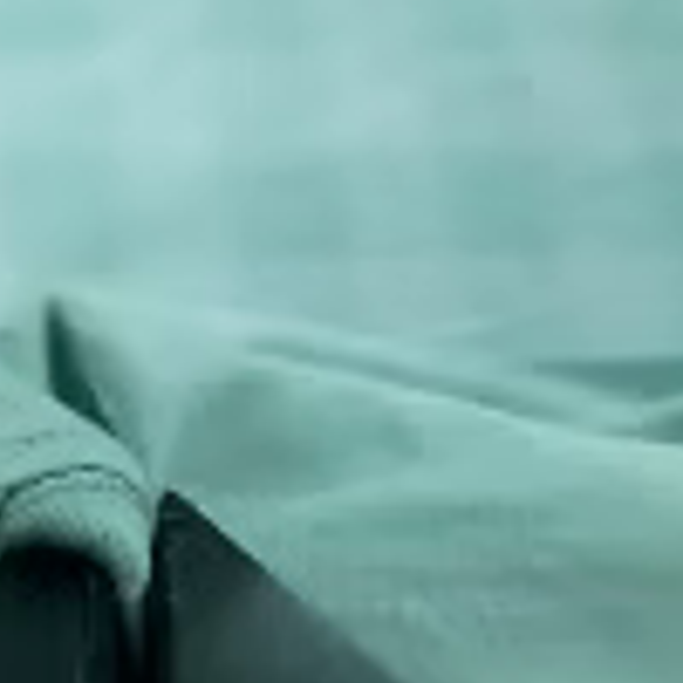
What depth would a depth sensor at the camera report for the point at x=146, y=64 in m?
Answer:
Approx. 0.54 m.
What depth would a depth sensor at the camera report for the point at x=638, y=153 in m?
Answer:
Approx. 0.60 m.
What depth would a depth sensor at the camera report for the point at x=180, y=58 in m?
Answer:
Approx. 0.55 m.
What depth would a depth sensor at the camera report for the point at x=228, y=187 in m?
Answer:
Approx. 0.54 m.
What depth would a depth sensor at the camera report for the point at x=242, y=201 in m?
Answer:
Approx. 0.54 m.
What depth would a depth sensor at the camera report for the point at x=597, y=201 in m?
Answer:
Approx. 0.58 m.
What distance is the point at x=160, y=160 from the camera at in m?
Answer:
Approx. 0.53 m.
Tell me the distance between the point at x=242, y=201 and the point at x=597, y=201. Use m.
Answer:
Approx. 0.13 m.
